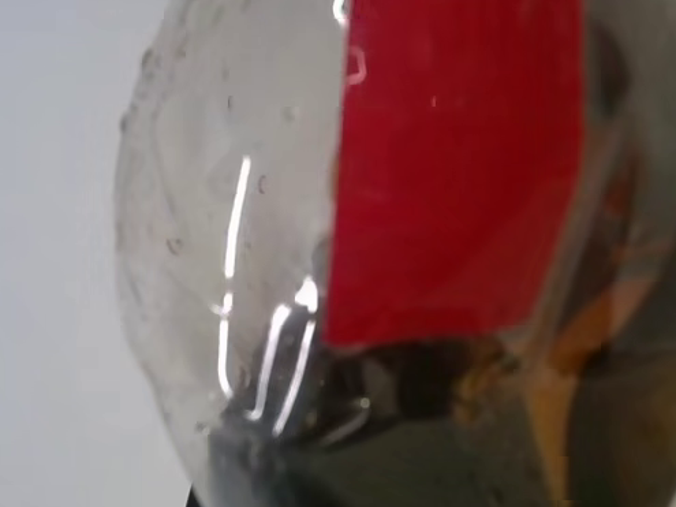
measured depth of the surface at column 473, row 151: 12.8 centimetres
measured depth of the surface at column 432, row 217: 12.1 centimetres
est. distance the surface at column 363, row 489 to the surface at column 473, row 151: 8.9 centimetres
viewer distance to the surface at column 363, row 489: 6.1 centimetres
lens-to-surface at column 398, row 243 distance: 11.8 centimetres
depth to the surface at column 466, row 140: 12.7 centimetres
camera proximity the surface at column 277, row 198 vs the surface at column 406, row 476: The surface at column 406, row 476
